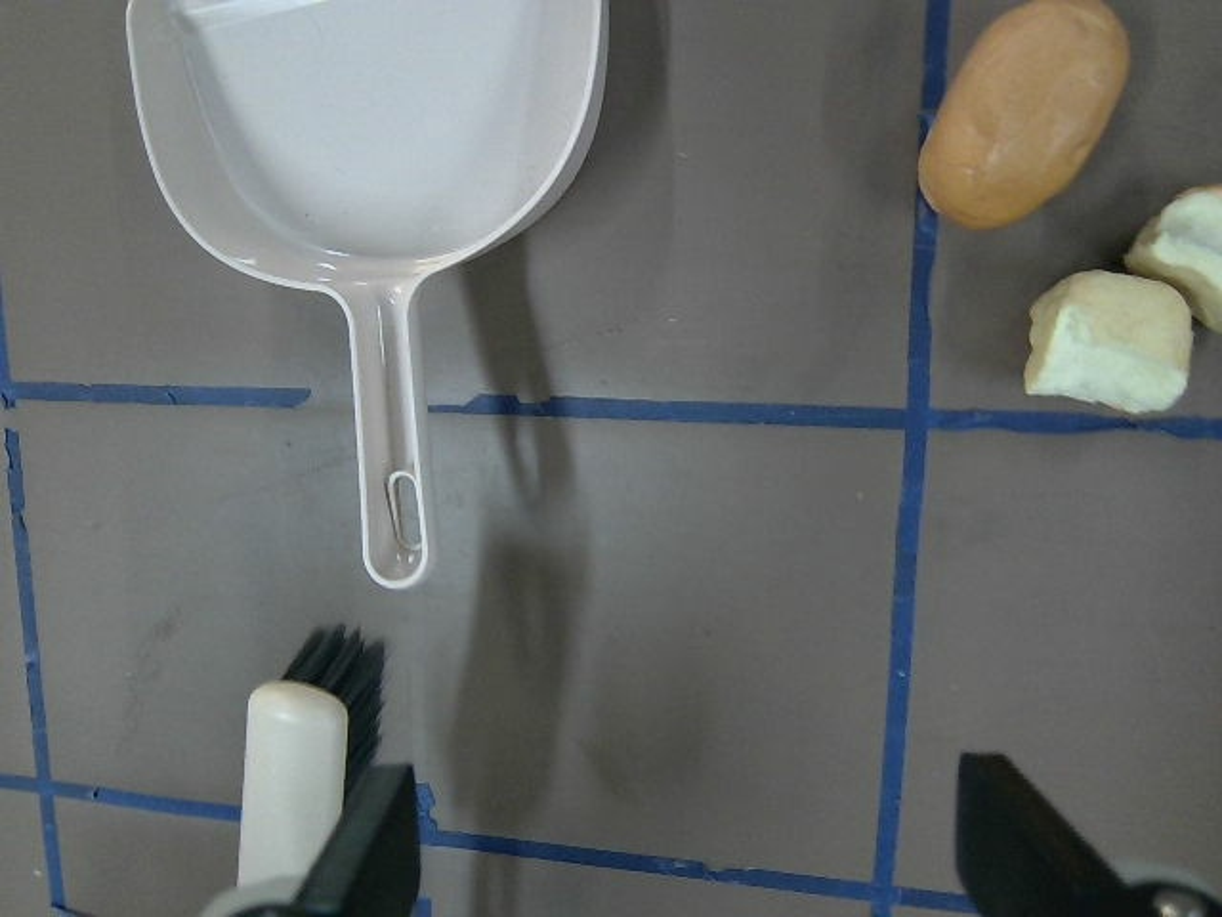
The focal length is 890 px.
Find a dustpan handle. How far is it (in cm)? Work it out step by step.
Position in the image: (388, 386)
Endpoints: (376, 285), (395, 586)
Size in the image = √((395 - 376)² + (586 - 285)²) = 302 px
Physical size ≈ 12.9 cm
Depth = focal length · physical size / size in the image = 890 · 12.9 / 302 = 38.0 cm
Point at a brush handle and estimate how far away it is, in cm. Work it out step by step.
Position in the image: (294, 721)
Endpoints: (288, 875), (299, 684)
Size in the image = √((299 - 288)² + (875 - 684)²) = 191 px
Physical size ≈ 7.3 cm
Depth = focal length · physical size / size in the image = 890 · 7.3 / 191 = 34.0 cm
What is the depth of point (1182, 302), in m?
0.348
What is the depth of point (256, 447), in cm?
47.2
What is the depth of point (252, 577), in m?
0.484
